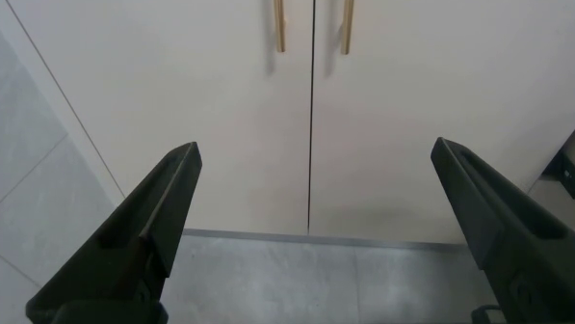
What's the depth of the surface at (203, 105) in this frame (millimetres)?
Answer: 468 millimeters
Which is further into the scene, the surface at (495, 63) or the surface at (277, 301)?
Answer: the surface at (277, 301)
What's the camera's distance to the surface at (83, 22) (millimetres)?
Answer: 399 millimeters
